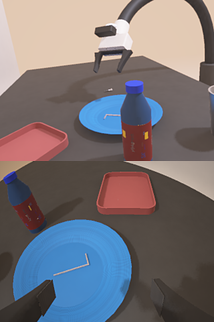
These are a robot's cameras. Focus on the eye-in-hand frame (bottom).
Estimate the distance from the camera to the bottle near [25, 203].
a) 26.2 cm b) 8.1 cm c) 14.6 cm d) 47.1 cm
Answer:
a)
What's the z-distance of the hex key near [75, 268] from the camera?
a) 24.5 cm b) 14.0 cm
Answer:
a)
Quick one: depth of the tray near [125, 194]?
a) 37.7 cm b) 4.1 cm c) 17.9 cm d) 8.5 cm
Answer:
a)
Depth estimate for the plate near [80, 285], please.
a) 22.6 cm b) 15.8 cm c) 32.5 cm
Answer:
a)
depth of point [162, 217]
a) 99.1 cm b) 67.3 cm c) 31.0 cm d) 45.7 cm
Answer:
c)
